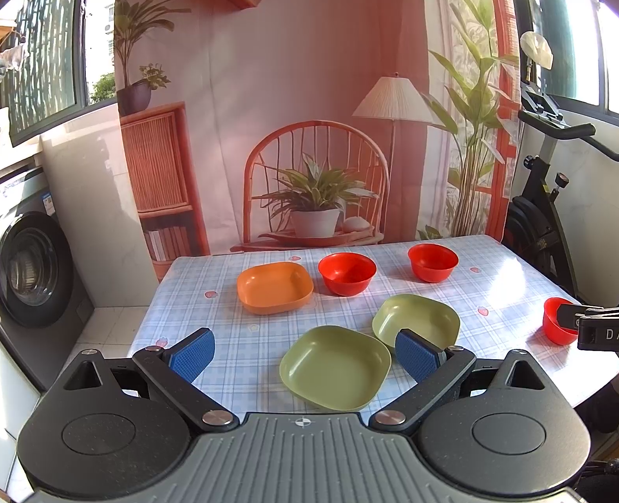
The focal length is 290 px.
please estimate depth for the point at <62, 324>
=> 0.975 m or so.
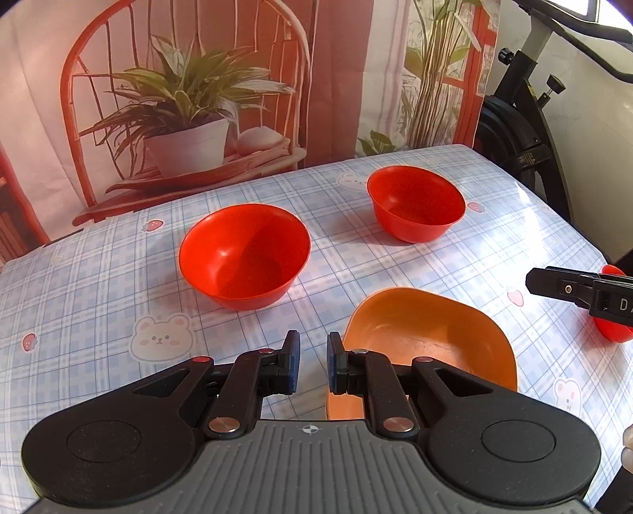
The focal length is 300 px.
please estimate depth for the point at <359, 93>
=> 0.499 m or so.
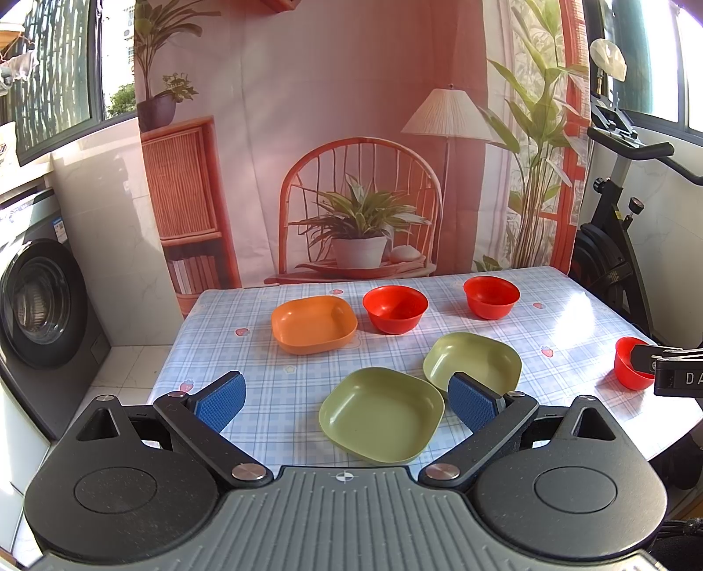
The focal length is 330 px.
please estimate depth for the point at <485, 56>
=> 0.594 m or so.
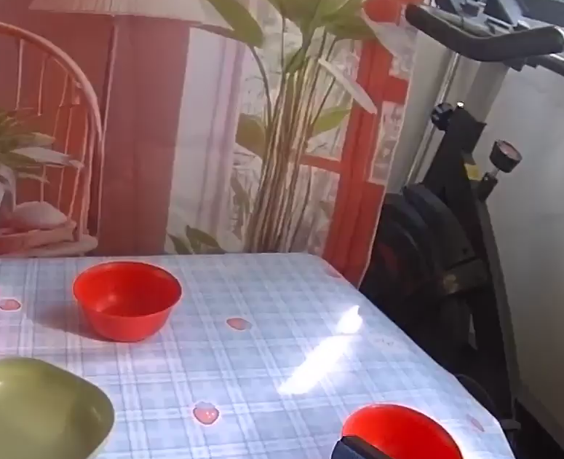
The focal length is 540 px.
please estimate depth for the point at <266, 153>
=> 0.883 m or so.
